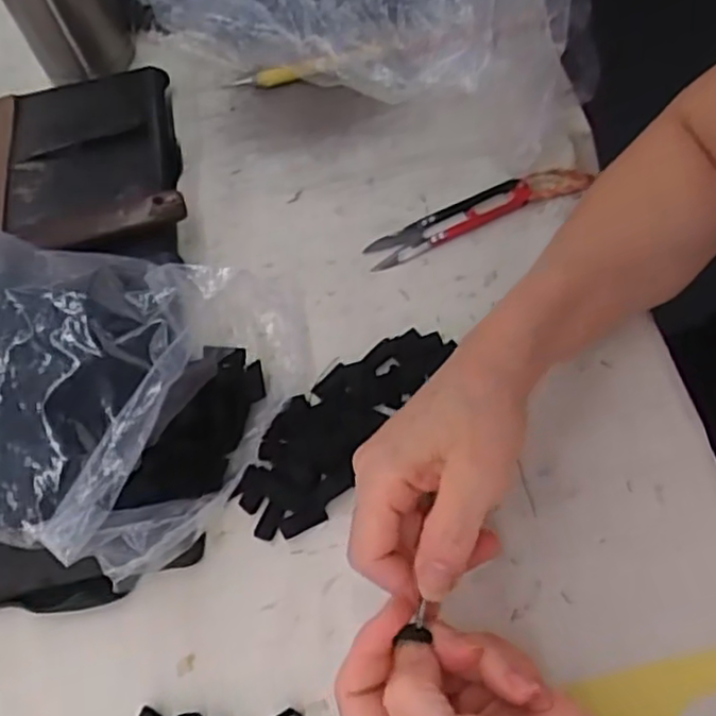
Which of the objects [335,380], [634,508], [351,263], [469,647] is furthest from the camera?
[351,263]

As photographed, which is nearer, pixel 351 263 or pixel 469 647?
pixel 469 647

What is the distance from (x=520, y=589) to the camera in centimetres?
33.9

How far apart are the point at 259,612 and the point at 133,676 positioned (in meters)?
0.064

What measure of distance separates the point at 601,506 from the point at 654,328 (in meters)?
0.103

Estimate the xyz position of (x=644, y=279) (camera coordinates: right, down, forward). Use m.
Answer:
(0.147, -0.040, 0.370)

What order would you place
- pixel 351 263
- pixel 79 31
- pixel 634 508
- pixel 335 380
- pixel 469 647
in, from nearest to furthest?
pixel 469 647 < pixel 634 508 < pixel 335 380 < pixel 351 263 < pixel 79 31

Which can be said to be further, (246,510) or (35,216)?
(35,216)

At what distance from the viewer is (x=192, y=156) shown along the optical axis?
1.631 ft

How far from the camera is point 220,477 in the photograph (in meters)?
0.370

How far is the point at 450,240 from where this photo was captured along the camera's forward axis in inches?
17.04

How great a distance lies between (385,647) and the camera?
0.899 feet

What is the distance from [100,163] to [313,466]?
26.2cm

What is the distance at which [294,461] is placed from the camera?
37.3cm

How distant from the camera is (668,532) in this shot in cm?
34.2

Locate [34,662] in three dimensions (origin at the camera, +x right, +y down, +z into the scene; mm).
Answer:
(-154, 145, 343)

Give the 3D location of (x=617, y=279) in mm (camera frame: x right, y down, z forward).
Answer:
(129, -39, 356)

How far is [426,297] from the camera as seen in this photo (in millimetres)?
416

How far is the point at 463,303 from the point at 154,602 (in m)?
0.229

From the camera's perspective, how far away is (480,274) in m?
0.421

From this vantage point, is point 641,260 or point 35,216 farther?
point 35,216

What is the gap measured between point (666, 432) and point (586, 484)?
50 millimetres

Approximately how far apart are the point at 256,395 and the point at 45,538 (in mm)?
130
